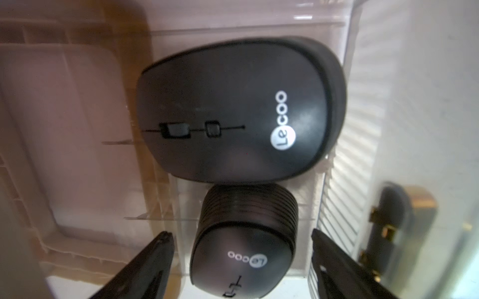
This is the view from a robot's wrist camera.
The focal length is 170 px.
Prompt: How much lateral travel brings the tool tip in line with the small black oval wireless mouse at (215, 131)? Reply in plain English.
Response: The side offset from the fingertips to the small black oval wireless mouse at (215, 131) works out to 11 mm left.

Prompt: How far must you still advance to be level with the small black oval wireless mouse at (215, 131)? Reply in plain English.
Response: Measured along the approach axis, the fingertips are short of the small black oval wireless mouse at (215, 131) by 6 mm.

